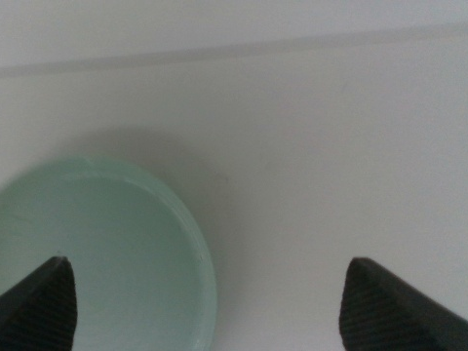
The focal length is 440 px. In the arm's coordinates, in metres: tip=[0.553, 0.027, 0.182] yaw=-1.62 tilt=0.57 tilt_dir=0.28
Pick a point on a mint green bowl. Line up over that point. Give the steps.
Mint green bowl: pixel (87, 257)
Spot straight below the gripper: (248, 276)
Error right in the image ≈ -0.117 m
Error up in the image ≈ 0.011 m
Image right, in the arm's axes = (cos(yaw), sin(yaw)) = (cos(-1.62), sin(-1.62)) = (-0.049, -0.999)
Image up, in the arm's axes = (-sin(yaw), cos(yaw)) = (0.999, -0.049)
Move = error right × image right + error up × image up = -0.117 × (-0.049, -0.999) + 0.011 × (0.999, -0.049) = (0.017, 0.116) m
New position = tip + move = (0.553, 0.027) + (0.017, 0.116) = (0.570, 0.143) m
Distance to move = √(0.017² + 0.116²) = 0.117 m
Lined up already (within 0.02 m)? 0.117 ≥ 0.02, so no
